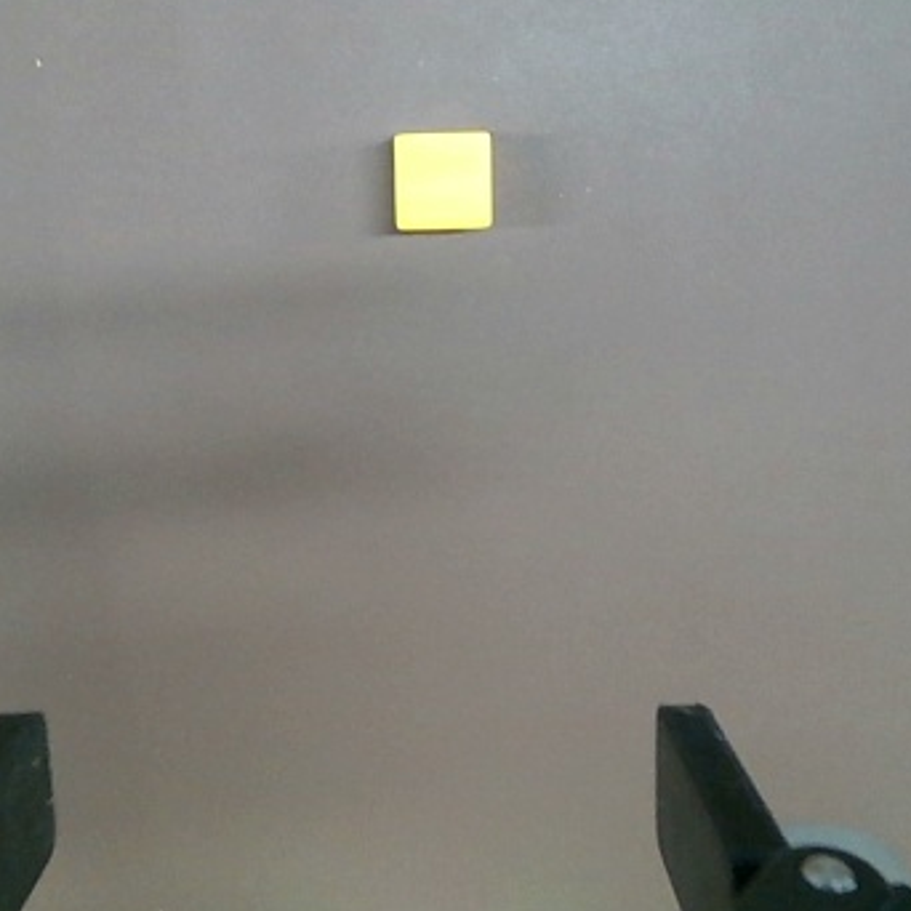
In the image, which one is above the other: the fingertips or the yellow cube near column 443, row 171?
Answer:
the yellow cube near column 443, row 171
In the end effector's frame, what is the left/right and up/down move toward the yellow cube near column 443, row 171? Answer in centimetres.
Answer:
2.6 cm to the right, then 10.9 cm up
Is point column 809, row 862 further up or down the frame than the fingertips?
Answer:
down
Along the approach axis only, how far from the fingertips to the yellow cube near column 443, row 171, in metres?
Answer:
~0.389 m
